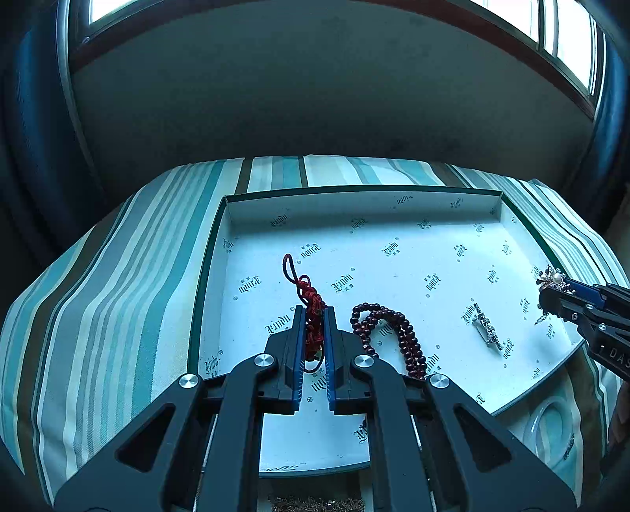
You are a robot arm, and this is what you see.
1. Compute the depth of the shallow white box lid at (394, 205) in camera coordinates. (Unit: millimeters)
235 millimeters
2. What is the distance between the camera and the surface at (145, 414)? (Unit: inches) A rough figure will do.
2 inches
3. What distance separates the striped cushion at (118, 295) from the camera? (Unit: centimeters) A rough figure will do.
17 centimeters
